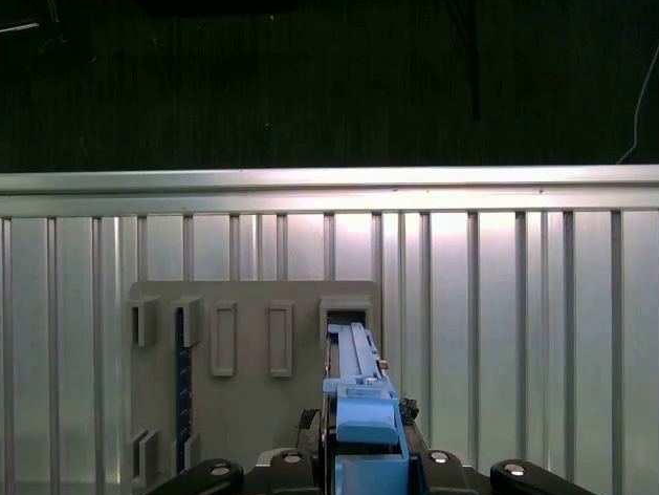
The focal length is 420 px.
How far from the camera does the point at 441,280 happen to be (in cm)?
34.2

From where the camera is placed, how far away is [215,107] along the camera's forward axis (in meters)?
1.169

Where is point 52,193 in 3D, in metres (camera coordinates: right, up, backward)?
(-0.234, 0.046, -0.349)

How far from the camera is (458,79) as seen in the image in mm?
1147

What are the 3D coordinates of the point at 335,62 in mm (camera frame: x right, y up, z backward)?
(18, 515, -1158)

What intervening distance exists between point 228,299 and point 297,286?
56 millimetres

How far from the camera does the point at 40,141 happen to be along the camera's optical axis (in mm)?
1185

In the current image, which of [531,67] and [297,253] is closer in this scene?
[297,253]

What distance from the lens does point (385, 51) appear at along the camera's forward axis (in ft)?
3.785

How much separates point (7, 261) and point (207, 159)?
862mm

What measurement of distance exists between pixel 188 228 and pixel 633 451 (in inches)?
16.36

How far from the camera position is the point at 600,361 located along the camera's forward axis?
33.9 centimetres

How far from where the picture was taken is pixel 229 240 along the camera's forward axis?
34.6 centimetres

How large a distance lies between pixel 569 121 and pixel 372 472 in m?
1.290

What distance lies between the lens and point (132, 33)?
3.848ft

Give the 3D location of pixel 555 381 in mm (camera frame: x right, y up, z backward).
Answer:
(189, -111, -340)

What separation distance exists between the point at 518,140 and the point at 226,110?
2.678 feet

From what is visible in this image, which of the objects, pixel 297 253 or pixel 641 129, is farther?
pixel 641 129

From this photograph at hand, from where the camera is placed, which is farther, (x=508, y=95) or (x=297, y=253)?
(x=508, y=95)

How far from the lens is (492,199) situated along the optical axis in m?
0.342

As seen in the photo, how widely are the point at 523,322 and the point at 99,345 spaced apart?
357mm
